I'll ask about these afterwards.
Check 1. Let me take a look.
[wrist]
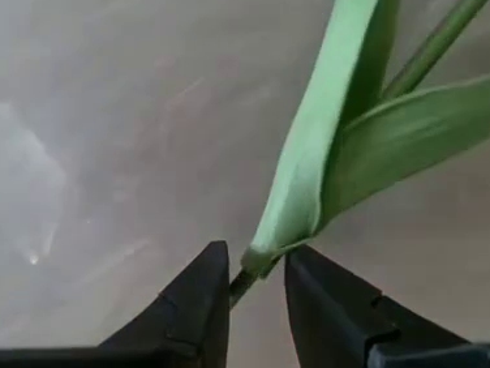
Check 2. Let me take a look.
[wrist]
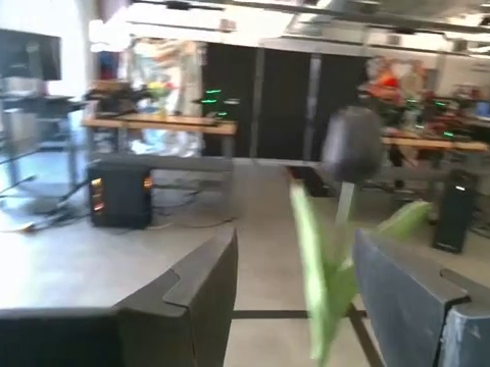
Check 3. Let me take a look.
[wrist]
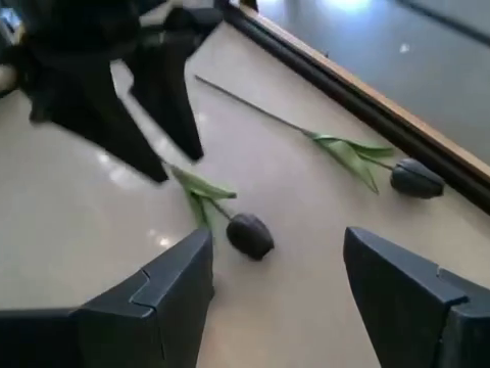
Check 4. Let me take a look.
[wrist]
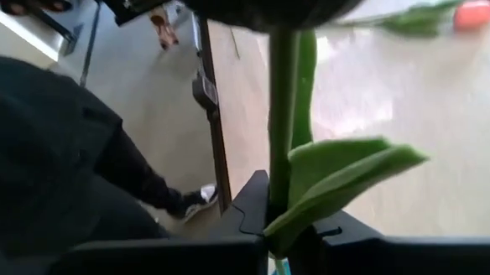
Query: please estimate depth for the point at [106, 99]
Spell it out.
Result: two hundred nineteen centimetres
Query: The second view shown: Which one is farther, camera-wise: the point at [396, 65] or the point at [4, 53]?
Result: the point at [396, 65]
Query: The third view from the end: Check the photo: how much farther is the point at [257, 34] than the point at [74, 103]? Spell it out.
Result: one hundred forty centimetres
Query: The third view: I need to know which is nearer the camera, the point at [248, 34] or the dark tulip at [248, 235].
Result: the dark tulip at [248, 235]
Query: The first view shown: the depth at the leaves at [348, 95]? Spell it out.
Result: ten centimetres
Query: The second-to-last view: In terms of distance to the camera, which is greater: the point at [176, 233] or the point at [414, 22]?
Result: the point at [414, 22]
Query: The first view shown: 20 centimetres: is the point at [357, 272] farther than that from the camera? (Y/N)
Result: N
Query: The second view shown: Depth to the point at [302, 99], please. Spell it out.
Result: four hundred fifty-eight centimetres
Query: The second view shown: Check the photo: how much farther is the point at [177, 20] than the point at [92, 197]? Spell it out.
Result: one hundred fifty-four centimetres
